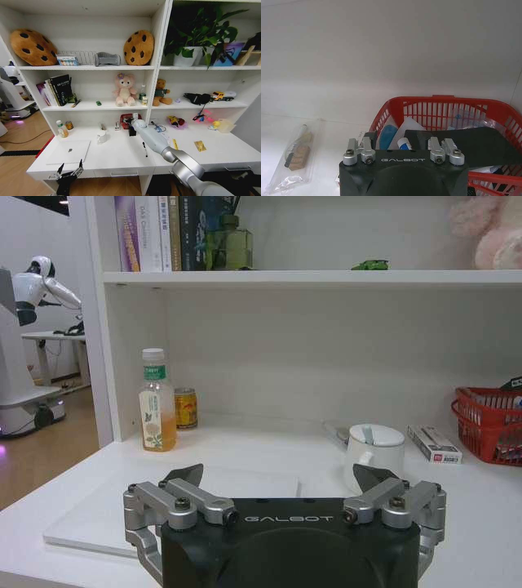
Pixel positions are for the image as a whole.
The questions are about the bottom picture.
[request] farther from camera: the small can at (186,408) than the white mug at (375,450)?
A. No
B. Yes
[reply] B
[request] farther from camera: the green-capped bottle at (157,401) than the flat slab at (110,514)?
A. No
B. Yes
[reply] B
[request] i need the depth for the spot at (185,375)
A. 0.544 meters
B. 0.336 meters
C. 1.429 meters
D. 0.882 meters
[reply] D
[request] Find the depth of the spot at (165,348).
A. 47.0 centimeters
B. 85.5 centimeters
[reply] B
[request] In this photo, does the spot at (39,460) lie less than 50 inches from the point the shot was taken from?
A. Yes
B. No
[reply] B
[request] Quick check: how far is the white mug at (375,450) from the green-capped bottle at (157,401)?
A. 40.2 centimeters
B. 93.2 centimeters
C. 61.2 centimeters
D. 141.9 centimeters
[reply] A
